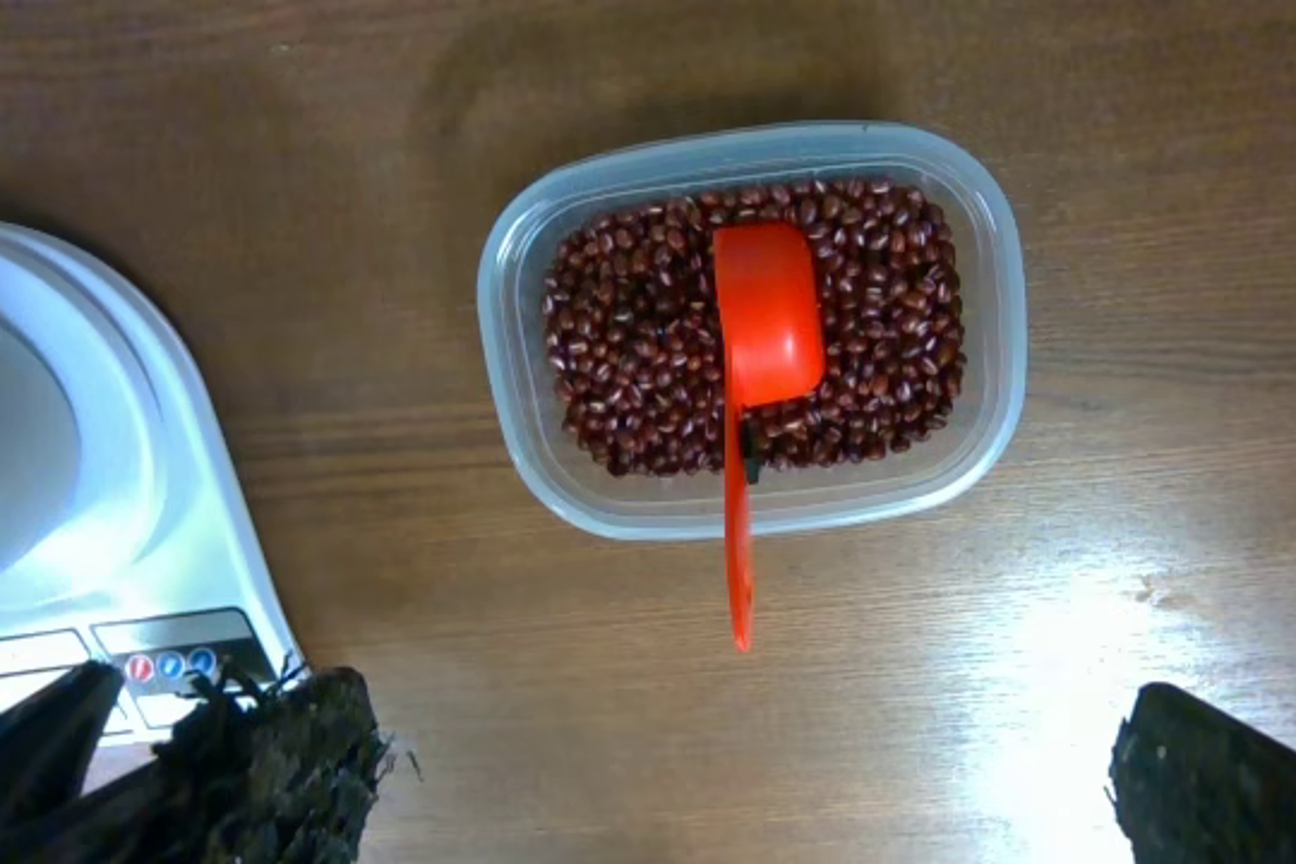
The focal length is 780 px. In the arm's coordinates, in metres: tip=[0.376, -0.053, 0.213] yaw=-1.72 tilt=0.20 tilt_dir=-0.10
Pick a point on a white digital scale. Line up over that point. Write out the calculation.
White digital scale: pixel (130, 567)
Spot straight below the gripper: (764, 423)
Gap right in the image ≈ -0.255 m
Gap up in the image ≈ -0.069 m
Image right, in the arm's axes = (cos(yaw), sin(yaw)) = (cos(-1.72), sin(-1.72)) = (-0.149, -0.989)
Image up, in the arm's axes = (-sin(yaw), cos(yaw)) = (0.989, -0.149)
Move = gap right · image right + gap up · image up = -0.255 · (-0.149, -0.989) + (-0.069) · (0.989, -0.149) = (-0.030, 0.262) m
Goal = tip + move = (0.376, -0.053) + (-0.030, 0.262) = (0.346, 0.209) m
Length of the move = √((-0.030)² + 0.262²) = 0.264 m
Lined up before moving (within 0.02 m)? 0.264 ≥ 0.02, so no
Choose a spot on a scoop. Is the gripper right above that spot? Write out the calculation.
Scoop: pixel (766, 279)
Spot straight below the gripper: (764, 423)
Gap right in the image ≈ 0.001 m
Gap up in the image ≈ 0.048 m
Image right, in the arm's axes = (cos(yaw), sin(yaw)) = (cos(-1.72), sin(-1.72)) = (-0.149, -0.989)
Image up, in the arm's axes = (-sin(yaw), cos(yaw)) = (0.989, -0.149)
Move = gap right · image right + gap up · image up = 0.001 · (-0.149, -0.989) + 0.048 · (0.989, -0.149) = (0.047, -0.008) m
Goal = tip + move = (0.376, -0.053) + (0.047, -0.008) = (0.423, -0.061) m
Length of the move = √(0.047² + (-0.008)²) = 0.048 m
Lined up (within 0.02 m)? 0.048 ≥ 0.02, so no
